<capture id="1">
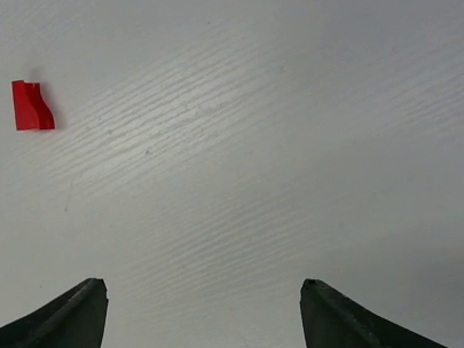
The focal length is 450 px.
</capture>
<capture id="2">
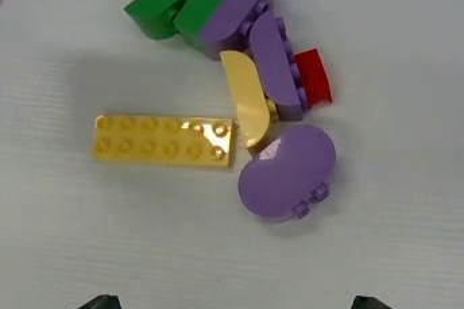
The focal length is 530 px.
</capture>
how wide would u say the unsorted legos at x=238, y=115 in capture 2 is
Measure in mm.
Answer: ~19 mm.
